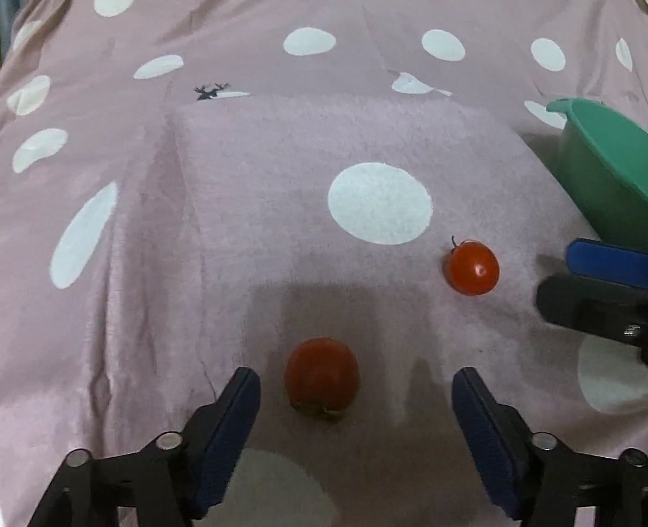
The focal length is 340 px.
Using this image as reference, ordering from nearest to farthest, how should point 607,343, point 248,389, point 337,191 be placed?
point 248,389, point 607,343, point 337,191

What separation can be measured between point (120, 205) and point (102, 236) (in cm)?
2.2

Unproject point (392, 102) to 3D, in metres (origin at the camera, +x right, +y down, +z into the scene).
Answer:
(0.053, -0.131, 0.253)

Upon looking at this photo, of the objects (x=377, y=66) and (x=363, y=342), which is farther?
(x=377, y=66)

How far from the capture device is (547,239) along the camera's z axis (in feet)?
0.595

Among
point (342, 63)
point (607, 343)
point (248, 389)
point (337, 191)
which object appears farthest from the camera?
point (342, 63)

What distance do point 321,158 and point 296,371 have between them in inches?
6.05

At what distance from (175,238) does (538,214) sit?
0.222 metres

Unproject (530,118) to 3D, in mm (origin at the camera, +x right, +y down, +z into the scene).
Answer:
(245, -182, 337)

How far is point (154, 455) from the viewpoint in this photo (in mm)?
66

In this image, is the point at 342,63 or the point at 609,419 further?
the point at 342,63

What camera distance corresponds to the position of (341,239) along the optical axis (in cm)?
19.5

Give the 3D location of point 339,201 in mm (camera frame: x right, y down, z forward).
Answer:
(10, -38, 212)

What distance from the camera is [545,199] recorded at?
0.195 m

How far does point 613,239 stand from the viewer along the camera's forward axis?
0.166m

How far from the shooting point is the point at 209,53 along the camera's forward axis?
37.7 cm

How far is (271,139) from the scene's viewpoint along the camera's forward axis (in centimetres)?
22.9

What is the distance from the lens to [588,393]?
12.9cm

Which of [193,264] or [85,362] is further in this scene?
[193,264]

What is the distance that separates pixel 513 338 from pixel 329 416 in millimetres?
102

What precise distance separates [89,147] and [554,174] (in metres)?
0.390

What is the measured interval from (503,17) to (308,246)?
1.826 feet

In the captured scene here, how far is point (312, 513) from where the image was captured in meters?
0.104
